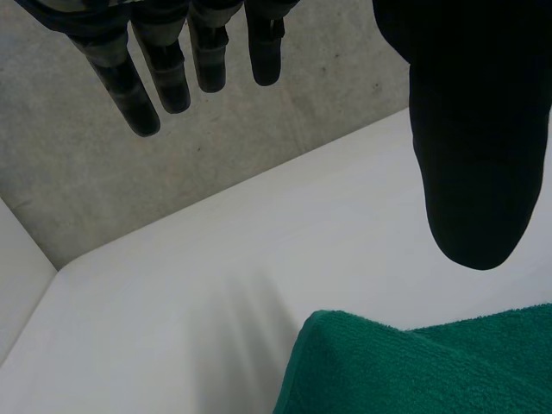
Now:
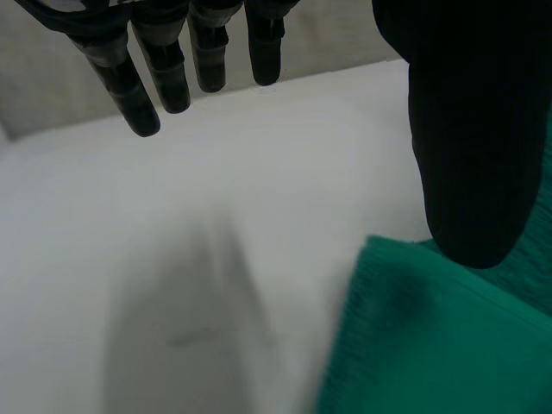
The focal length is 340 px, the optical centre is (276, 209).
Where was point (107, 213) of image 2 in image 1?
[144, 335]
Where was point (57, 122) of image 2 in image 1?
[94, 243]
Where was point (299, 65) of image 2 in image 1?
[301, 141]
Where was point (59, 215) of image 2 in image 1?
[102, 344]
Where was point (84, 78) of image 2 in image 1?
[111, 200]
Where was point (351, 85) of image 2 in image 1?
[354, 151]
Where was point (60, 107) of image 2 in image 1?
[95, 229]
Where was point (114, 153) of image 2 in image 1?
[145, 267]
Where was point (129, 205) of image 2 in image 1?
[164, 323]
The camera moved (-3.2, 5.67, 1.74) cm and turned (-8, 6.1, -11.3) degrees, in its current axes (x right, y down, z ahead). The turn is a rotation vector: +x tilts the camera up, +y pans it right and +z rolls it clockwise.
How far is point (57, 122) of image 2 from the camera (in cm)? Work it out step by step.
In image 1: (94, 243)
Lens distortion: small
Corrected for the turn = (94, 243) rotated by (8, -6.1, 11.3) degrees = (45, 154)
Parallax in y = 154 - 122 = 32 px
Pixels from centre = 154 - 209 = -55 px
Depth = (focal length * move down - pixels from centre * move ahead) / parallax = (340 * 5.67 - (-55) * 1.74) / 32 = (1927.8 - (-95.7)) / 32 = 2023.5 / 32 = 63.2 cm
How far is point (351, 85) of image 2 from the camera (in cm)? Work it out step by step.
In image 1: (354, 151)
Lens distortion: small
Corrected for the turn = (354, 151) rotated by (8, -6.1, 11.3) degrees = (333, 116)
Parallax in y = 116 - 85 = 31 px
Pixels from centre = 116 - 209 = -93 px
Depth = (focal length * move down - pixels from centre * move ahead) / parallax = (340 * 5.67 - (-93) * 1.74) / 31 = (1927.8 - (-161.82)) / 31 = 2089.62 / 31 = 67.4 cm
